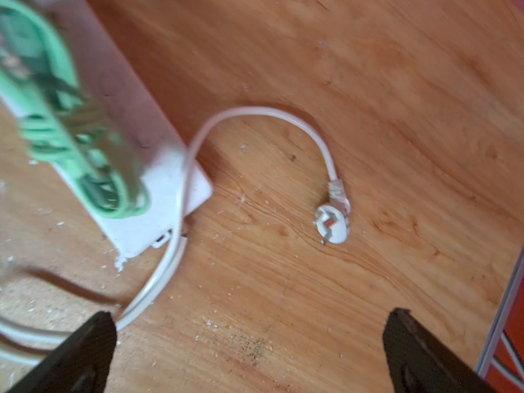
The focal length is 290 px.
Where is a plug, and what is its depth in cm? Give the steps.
Pixel: (331, 221)
Opposite edges: (331, 242), (334, 180)
Apparent span = sqrt((334 - 331)**2 + (242 - 180)**2) = 62 px
Real span ~ 5.2 cm
Depth = focal length * real span / apparent span = 290 * 5.2 / 62 = 24.3 cm
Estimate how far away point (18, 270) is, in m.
0.211
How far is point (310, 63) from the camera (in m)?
0.265
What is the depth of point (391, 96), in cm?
28.6
